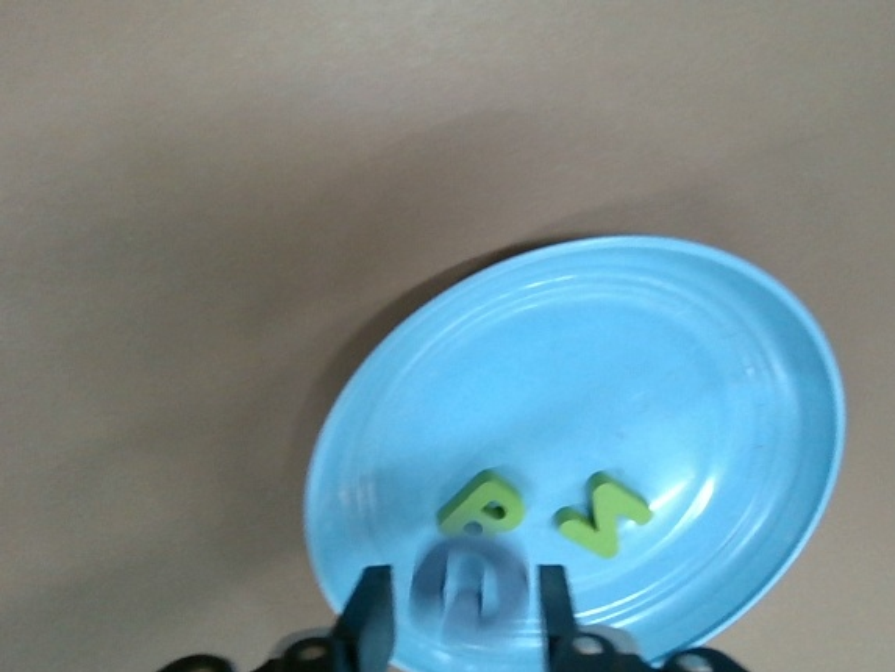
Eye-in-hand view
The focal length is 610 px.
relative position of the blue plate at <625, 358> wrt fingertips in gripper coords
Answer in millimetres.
Right: 55 millimetres, up: 60 millimetres, forward: 60 millimetres.

